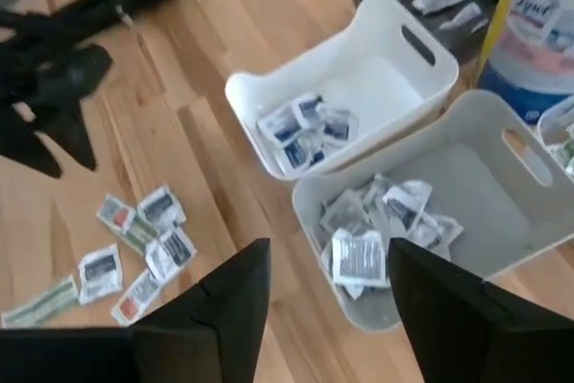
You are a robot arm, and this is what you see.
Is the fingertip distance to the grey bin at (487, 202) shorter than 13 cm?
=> Nope.
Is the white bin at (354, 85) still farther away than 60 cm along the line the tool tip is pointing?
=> Nope.
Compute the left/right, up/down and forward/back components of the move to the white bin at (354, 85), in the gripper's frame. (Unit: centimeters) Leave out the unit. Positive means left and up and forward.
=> (-5.2, 3.0, 32.8)
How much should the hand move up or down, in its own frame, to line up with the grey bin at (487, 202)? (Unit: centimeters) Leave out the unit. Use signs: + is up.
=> -7.1
